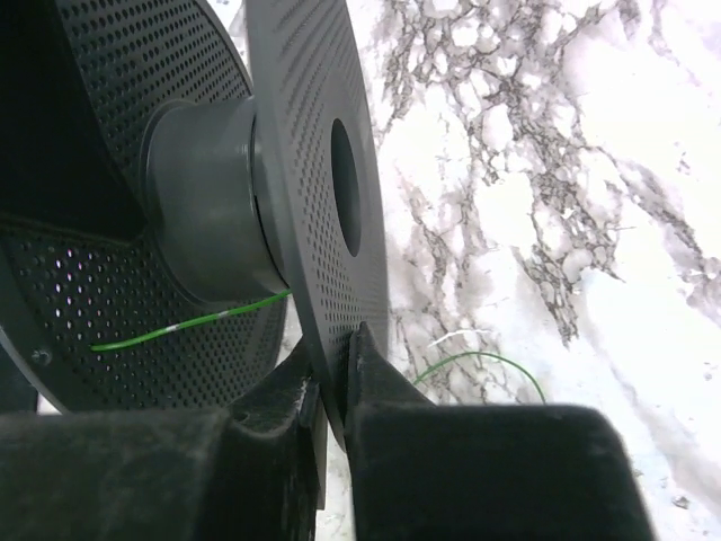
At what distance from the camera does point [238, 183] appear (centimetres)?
14.4 centimetres.
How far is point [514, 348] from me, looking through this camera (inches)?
11.3 inches.
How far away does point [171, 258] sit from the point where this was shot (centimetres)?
14.9 centimetres.
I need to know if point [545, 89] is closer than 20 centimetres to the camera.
No.
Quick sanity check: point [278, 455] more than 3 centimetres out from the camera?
Yes.
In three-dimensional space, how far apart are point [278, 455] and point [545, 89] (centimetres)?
35.7 centimetres.
